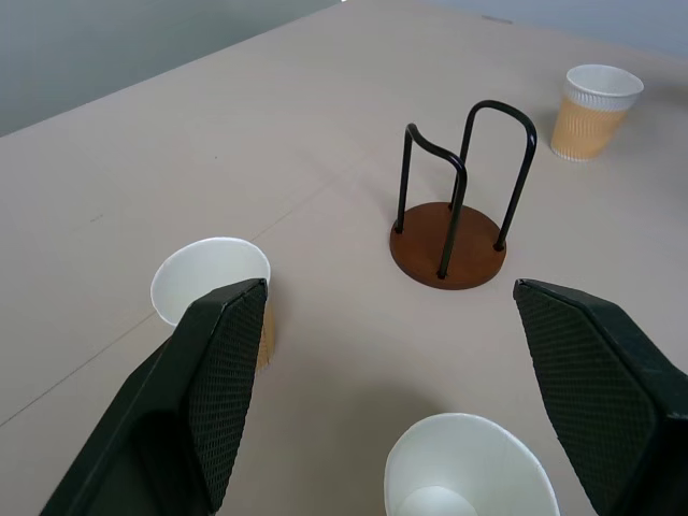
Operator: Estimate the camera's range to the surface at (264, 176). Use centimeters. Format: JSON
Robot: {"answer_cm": 45.1}
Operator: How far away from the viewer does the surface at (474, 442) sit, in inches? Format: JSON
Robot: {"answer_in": 7.5}
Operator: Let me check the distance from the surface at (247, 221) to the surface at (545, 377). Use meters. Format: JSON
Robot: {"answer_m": 0.348}
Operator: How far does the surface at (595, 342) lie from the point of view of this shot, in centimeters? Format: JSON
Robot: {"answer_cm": 7.0}
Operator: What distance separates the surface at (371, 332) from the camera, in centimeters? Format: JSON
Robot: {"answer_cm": 31.5}
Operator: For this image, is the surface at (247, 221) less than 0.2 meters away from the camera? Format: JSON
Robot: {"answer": false}
